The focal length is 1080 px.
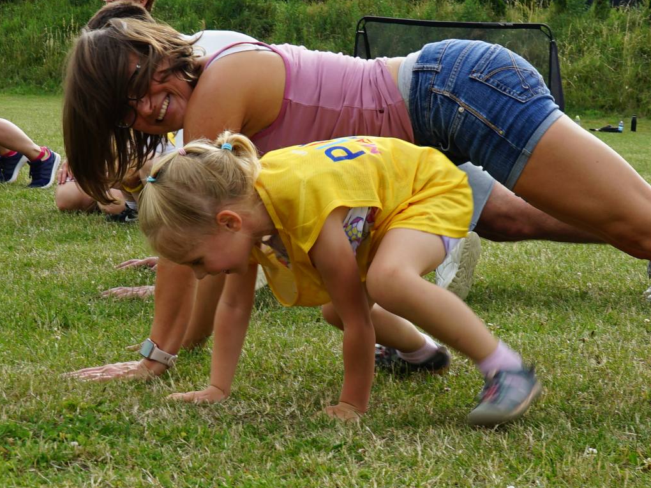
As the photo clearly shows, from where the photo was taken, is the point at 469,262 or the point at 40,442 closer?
the point at 40,442

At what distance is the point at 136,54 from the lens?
309 centimetres

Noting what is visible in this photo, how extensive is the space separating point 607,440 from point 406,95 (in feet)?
3.76

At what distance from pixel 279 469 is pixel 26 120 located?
41.1ft

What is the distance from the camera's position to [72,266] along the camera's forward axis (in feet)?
16.9

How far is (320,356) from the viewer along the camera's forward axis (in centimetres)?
371

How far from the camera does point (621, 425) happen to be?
118 inches

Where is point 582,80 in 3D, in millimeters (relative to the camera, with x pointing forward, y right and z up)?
(19724, 4599, 2933)

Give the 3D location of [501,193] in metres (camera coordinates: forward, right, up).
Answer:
(4.18, 0.67, 0.19)

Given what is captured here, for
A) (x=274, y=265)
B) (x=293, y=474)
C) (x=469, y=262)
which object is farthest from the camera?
(x=469, y=262)

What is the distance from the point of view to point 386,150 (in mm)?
3091

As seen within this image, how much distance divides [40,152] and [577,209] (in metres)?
6.14

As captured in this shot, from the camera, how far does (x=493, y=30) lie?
7.32 m

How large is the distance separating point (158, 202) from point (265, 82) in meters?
0.67

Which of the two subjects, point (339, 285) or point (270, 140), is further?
point (270, 140)

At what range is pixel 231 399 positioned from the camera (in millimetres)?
3148

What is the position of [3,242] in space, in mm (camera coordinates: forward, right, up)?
(5728, -1733, 7)

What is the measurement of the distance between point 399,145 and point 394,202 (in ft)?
0.68

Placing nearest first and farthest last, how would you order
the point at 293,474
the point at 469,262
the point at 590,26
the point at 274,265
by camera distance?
the point at 293,474
the point at 274,265
the point at 469,262
the point at 590,26

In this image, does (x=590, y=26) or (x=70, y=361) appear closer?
(x=70, y=361)

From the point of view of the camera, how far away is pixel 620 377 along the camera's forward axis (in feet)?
11.5

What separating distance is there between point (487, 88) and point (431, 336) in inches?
29.7

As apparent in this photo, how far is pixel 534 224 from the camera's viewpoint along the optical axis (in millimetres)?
4089
